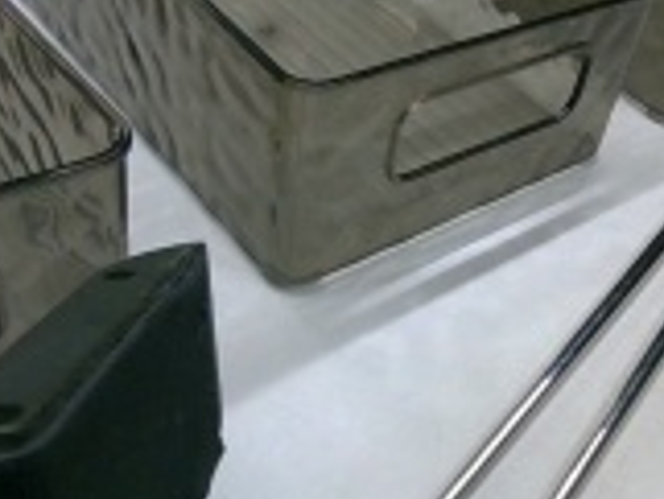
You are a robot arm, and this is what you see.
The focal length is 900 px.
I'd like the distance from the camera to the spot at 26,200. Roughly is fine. 0.19 metres
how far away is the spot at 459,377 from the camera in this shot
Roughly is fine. 0.26 metres
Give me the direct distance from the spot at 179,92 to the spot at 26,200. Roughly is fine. 0.10 metres
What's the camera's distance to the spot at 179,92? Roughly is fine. 0.29 metres
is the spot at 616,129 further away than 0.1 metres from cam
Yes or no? Yes
